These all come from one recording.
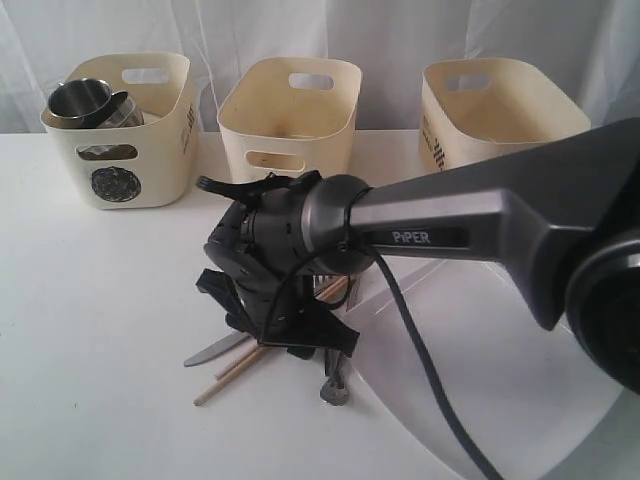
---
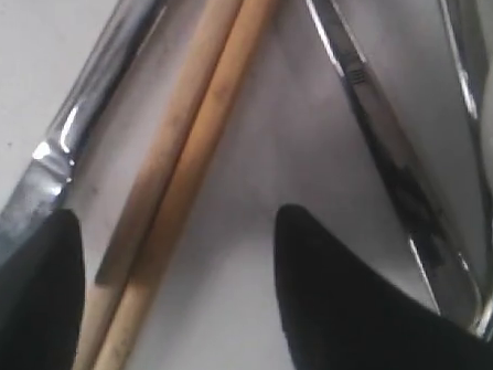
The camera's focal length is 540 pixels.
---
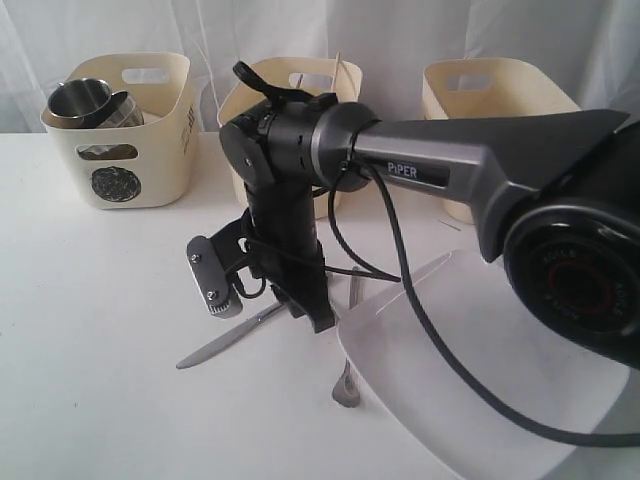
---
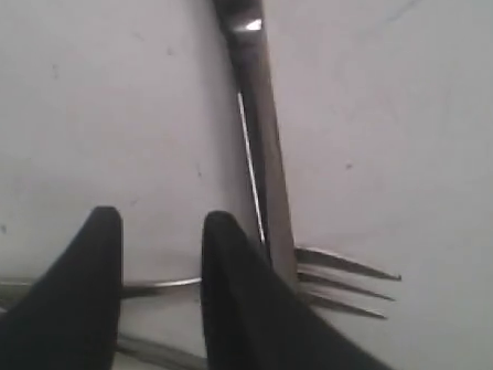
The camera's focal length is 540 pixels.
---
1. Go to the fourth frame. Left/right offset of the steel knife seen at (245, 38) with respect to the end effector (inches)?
right by 0.8 in
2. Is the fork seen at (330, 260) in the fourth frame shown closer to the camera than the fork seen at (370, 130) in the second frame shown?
no
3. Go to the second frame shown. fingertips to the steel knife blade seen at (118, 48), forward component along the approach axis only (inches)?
1.3 in
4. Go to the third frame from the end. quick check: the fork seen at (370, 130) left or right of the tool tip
right
